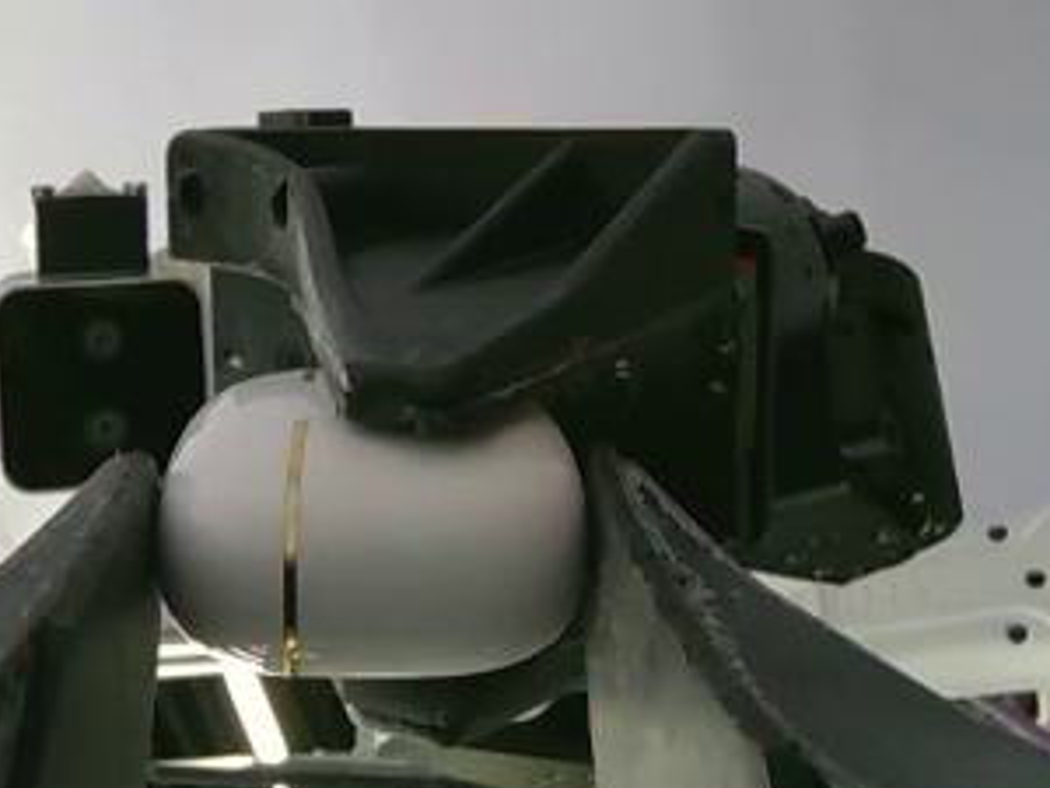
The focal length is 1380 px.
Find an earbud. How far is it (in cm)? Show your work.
Location: (330, 544)
Endpoints: (365, 677), (375, 432)
Size in the image = √((375 − 365)² + (677 − 432)²) = 245 px
True size ≈ 2.4 cm
Depth = focal length × true size ÷ size in the image = 1380 × 2.4 ÷ 245 = 13.5 cm
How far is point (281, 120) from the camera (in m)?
0.25
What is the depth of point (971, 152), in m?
0.72
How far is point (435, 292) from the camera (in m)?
0.16
